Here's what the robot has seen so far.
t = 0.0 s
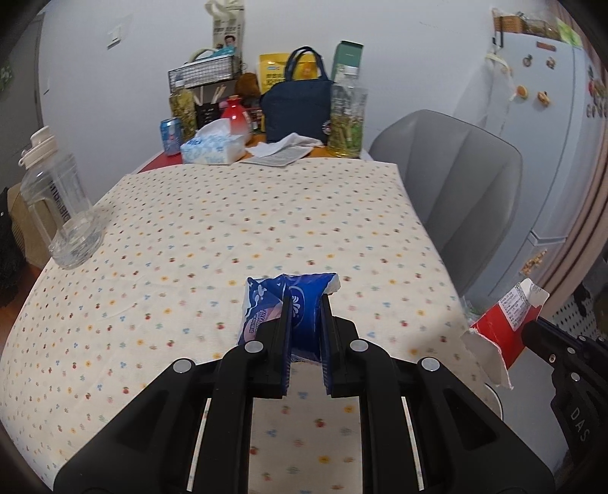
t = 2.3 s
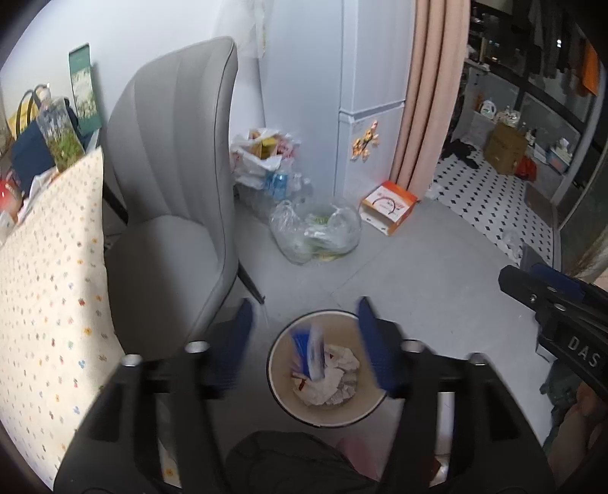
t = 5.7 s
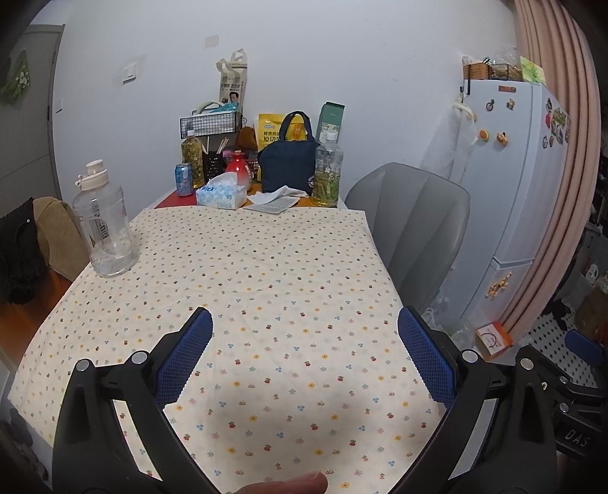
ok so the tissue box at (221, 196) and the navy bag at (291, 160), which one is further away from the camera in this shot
navy bag
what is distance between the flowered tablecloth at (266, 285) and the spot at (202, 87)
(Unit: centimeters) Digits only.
98.8
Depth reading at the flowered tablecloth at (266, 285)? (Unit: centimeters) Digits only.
39.5
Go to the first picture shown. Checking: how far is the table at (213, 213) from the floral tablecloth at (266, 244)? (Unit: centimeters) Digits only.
11.6
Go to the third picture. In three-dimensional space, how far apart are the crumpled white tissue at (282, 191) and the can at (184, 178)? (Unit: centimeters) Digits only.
35.2
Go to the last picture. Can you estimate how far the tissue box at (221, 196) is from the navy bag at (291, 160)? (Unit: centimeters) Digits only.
26.1
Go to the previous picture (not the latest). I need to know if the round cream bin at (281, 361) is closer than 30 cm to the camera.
No.
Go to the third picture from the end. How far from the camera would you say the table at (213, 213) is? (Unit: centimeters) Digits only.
34.4
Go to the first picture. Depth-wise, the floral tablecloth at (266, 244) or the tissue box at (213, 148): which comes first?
floral tablecloth
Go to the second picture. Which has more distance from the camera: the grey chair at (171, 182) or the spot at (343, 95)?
spot at (343, 95)
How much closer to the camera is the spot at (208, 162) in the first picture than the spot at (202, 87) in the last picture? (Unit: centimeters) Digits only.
34.5
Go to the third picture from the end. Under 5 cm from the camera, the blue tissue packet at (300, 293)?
No.
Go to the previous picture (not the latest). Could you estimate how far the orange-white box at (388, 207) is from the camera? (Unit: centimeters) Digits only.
109.1
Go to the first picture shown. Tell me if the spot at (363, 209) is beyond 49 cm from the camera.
No.
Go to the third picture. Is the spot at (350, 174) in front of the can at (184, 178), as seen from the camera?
No.
